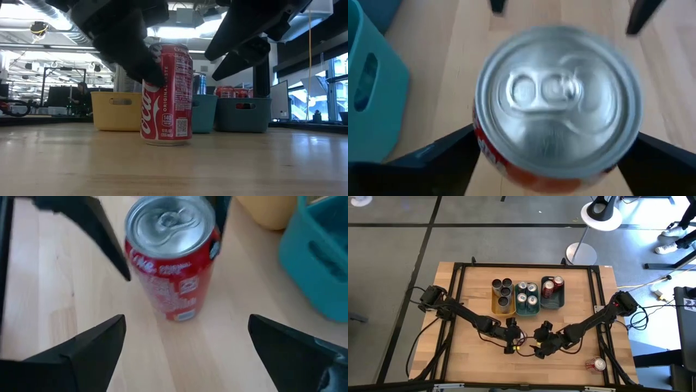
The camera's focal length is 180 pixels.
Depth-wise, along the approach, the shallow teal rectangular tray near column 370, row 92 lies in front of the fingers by 1.2 inches.
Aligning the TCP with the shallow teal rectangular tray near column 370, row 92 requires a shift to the left.
